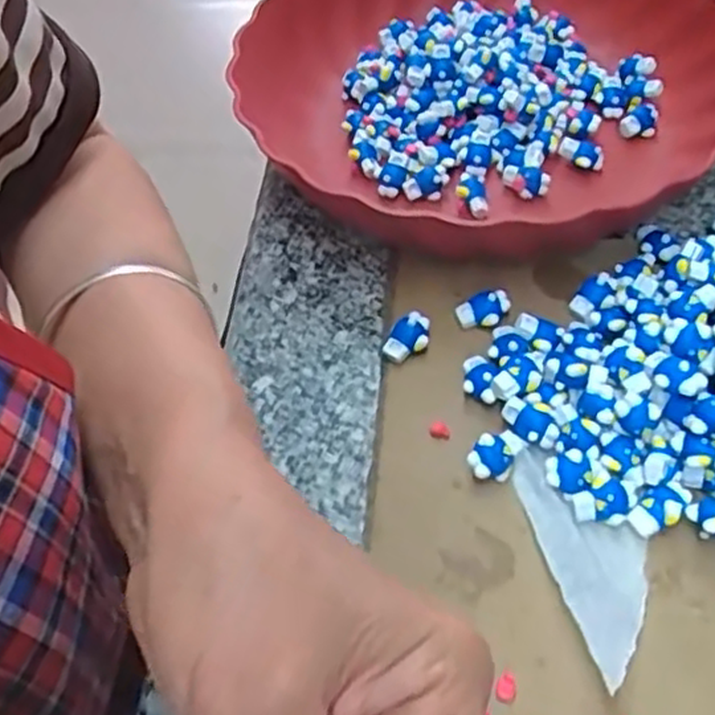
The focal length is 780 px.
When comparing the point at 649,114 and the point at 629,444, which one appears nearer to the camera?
the point at 629,444

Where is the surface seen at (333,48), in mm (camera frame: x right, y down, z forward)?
(-14, -174, 431)

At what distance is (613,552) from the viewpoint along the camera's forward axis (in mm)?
267

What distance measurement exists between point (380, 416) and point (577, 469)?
3.03 inches

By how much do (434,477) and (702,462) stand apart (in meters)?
0.092

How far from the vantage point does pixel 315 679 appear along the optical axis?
16.6cm

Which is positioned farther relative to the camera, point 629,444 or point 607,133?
point 607,133

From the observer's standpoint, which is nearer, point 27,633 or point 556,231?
point 27,633

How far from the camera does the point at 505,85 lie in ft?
1.234

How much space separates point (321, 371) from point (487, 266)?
0.281ft

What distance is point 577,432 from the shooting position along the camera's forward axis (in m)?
0.280

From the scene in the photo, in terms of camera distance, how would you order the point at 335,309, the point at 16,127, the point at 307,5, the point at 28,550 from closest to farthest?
1. the point at 28,550
2. the point at 16,127
3. the point at 335,309
4. the point at 307,5

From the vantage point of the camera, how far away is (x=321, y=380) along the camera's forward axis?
1.051 ft

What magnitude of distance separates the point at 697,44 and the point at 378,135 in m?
0.182

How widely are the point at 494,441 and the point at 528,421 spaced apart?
16mm

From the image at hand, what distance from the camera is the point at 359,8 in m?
0.430

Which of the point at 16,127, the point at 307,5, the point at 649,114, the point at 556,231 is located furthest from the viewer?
the point at 307,5

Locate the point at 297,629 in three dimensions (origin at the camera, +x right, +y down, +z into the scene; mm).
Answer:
(-13, 57, 169)

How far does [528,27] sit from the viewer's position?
0.433 m

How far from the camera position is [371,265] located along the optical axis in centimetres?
35.5

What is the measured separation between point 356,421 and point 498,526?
0.068 meters

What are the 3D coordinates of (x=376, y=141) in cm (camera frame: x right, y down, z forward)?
(1.0, -10.9, 38.6)

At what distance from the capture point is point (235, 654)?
160 mm
